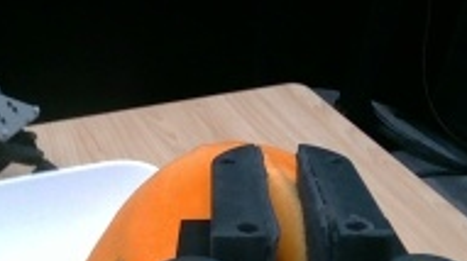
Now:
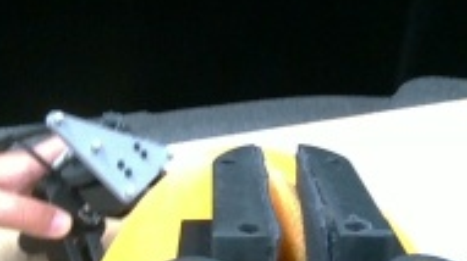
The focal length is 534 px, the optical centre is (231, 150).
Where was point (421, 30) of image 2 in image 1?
[269, 44]
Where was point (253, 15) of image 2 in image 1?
[119, 31]
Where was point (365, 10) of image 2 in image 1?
[220, 27]
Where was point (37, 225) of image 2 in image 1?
out of view
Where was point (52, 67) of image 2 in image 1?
out of view
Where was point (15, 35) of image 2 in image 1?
out of view
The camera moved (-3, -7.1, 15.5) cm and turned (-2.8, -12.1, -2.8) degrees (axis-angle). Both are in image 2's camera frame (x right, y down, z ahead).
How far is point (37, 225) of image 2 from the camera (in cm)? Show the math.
Match in image 1: out of view, so can't triangulate
Depth by eye ≈ 33.8 cm
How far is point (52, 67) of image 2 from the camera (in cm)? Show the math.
Match in image 1: out of view, so can't triangulate
Depth by eye ≈ 122.8 cm
